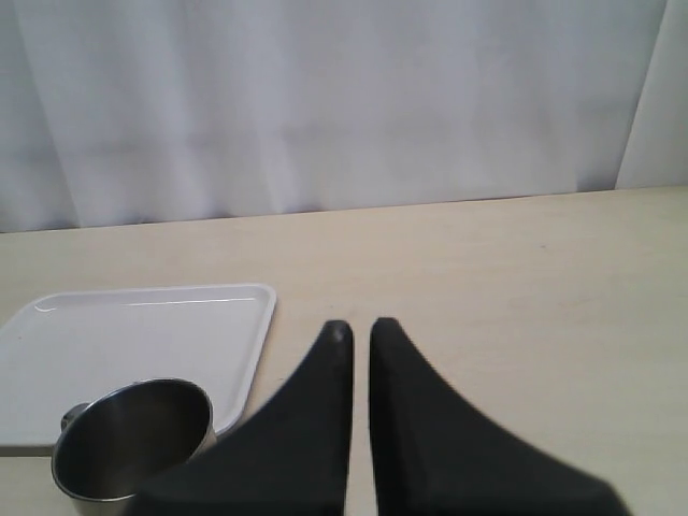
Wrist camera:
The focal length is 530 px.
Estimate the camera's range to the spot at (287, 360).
415 mm
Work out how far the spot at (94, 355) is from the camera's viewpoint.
438 mm
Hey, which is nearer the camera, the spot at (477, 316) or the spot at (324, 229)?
The spot at (477, 316)
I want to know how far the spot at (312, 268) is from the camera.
532 mm
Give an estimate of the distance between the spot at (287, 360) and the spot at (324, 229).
218 mm
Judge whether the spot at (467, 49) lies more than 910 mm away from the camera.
No
